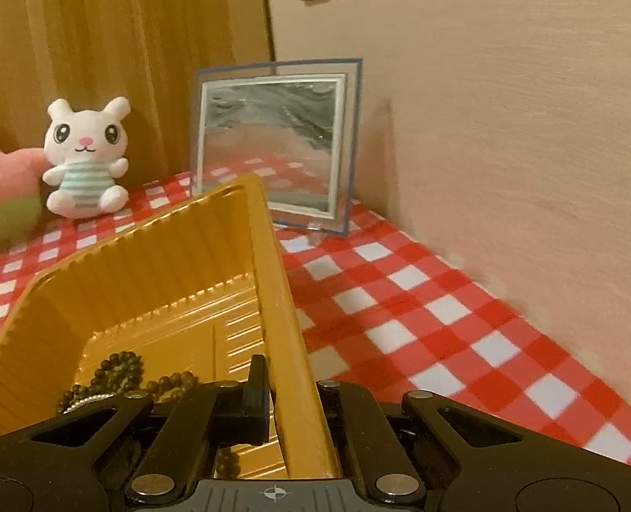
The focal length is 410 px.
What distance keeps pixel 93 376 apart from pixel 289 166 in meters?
0.28

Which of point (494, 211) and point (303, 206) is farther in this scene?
point (303, 206)

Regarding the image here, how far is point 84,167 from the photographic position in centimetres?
48.9

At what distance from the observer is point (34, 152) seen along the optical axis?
48.6cm

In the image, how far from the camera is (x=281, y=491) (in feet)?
0.18

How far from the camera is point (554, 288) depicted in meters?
0.26

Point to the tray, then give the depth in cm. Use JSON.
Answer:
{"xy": [142, 281], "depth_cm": 28.4}

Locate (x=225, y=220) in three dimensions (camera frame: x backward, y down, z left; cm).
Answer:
(-28.0, -2.4, 6.1)

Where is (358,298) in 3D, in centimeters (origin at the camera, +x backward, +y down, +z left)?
(-33.1, 3.4, -3.5)

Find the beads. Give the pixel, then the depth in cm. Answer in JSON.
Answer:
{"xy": [120, 370], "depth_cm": 23.0}

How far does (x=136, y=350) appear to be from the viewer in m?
0.25

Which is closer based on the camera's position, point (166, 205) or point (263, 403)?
point (263, 403)

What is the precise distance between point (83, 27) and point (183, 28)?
155 millimetres

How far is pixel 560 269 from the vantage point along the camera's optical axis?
0.833ft

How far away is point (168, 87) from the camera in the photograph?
58.0 cm

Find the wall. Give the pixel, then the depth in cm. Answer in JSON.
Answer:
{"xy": [527, 158], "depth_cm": 25.9}

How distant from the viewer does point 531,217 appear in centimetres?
27.0

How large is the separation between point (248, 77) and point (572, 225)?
347mm

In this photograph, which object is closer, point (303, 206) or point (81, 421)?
point (81, 421)

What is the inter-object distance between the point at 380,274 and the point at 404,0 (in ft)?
0.81
